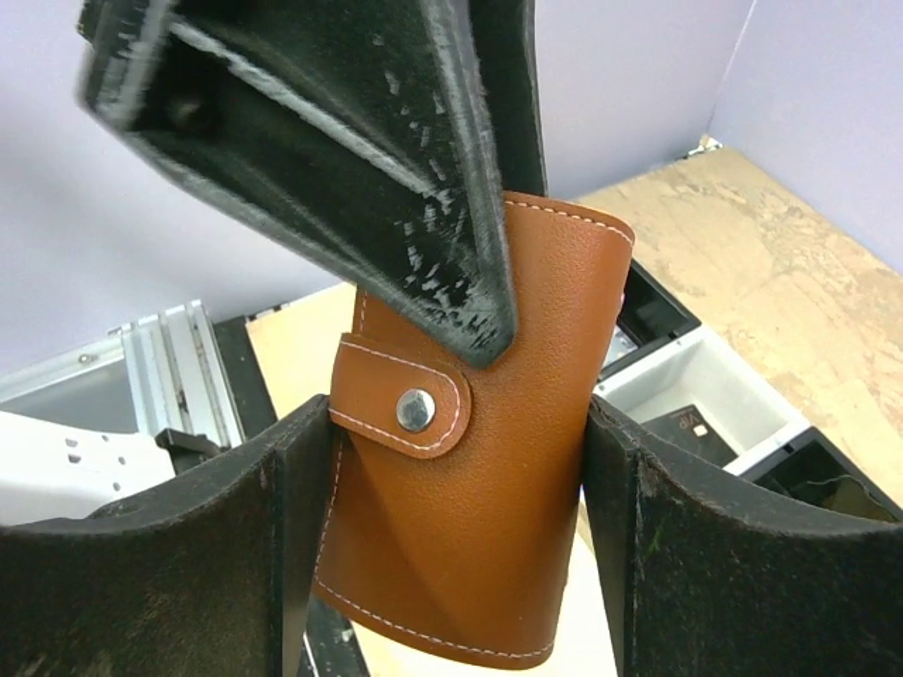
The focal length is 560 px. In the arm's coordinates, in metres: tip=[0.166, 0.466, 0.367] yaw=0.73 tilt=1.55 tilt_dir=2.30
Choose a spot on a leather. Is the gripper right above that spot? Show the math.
Leather: pixel (443, 556)
Going straight down, the gripper lands at: (456, 404)
Gap right in the picture ≈ -0.003 m
Gap up in the picture ≈ -0.042 m
Picture right, in the arm's axes = (cos(yaw), sin(yaw)) = (cos(0.73), sin(0.73)) = (0.745, 0.667)
Picture up, in the arm's axes = (-sin(yaw), cos(yaw)) = (-0.667, 0.745)
Move = gap right * picture right + gap up * picture up = -0.003 * (0.745, 0.667) + (-0.042) * (-0.667, 0.745) = (0.026, -0.033) m
Goal = tip + move = (0.166, 0.466) + (0.026, -0.033) = (0.192, 0.433) m
Distance to move = sqrt(0.026^2 + (-0.033)^2) = 0.042 m
Lined up (within 0.02 m)? 0.042 >= 0.02, so no
